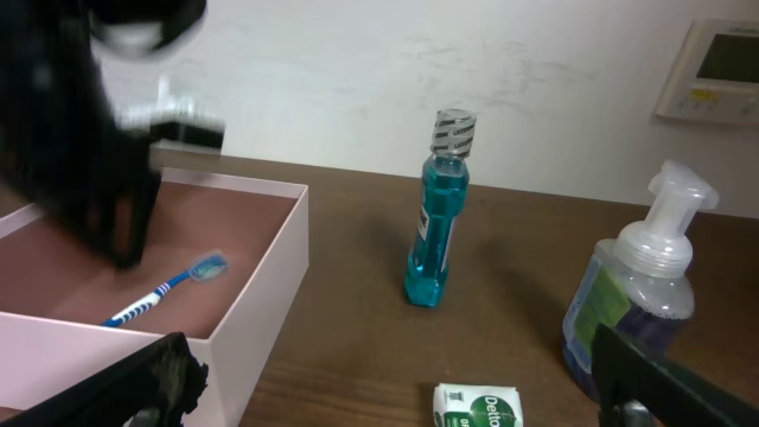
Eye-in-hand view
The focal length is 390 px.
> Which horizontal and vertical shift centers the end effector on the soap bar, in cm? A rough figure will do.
right by 6, down by 14
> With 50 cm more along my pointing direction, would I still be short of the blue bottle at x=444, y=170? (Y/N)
N
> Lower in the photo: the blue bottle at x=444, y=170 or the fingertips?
the fingertips
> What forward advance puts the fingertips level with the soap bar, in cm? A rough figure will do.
10
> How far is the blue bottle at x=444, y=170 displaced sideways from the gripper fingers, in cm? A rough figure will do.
right by 5
